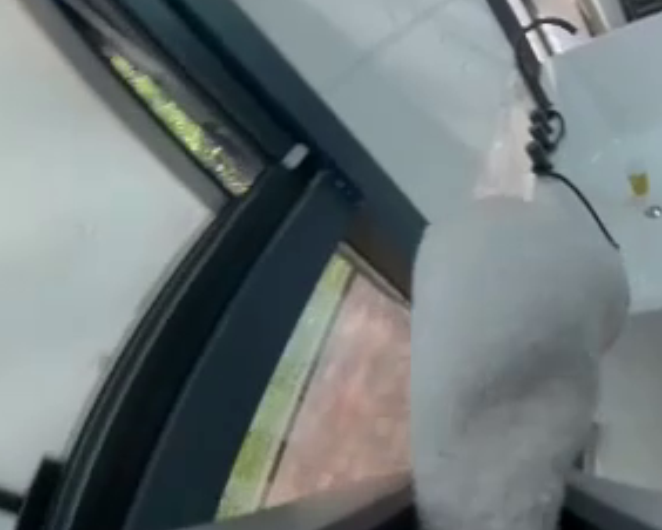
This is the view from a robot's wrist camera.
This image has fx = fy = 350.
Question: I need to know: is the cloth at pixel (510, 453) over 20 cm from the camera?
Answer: No.

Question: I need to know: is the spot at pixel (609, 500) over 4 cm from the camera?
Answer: Yes.

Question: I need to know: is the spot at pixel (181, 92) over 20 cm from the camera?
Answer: Yes.

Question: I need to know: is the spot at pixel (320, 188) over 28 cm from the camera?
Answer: Yes.

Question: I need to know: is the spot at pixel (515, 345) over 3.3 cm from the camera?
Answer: Yes.

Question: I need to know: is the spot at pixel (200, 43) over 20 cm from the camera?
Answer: Yes.

